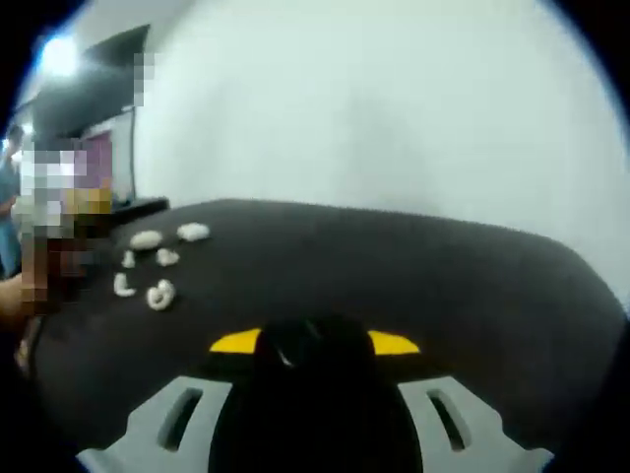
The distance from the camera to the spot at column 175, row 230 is 14.6 inches.
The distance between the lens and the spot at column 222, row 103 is 25.3 inches.
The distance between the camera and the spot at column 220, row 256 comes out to 9.6 inches.
